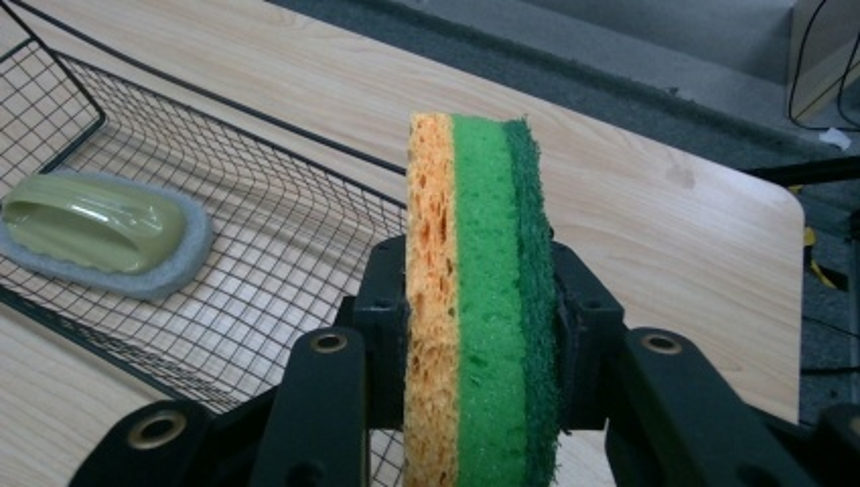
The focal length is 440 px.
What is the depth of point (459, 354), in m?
0.073
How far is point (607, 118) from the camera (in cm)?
127.1
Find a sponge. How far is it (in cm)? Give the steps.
Pixel: (481, 392)
Endpoints: (408, 299), (552, 301)
Apparent size = √((552 − 408)² + (301 − 299)²) = 144 px
True size ≈ 2.5 cm
Distance from the camera = focal length × true size ÷ apparent size = 440 × 2.5 ÷ 144 = 7.6 cm
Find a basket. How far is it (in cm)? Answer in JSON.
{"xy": [201, 341], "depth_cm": 28.9}
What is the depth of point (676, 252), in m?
0.345
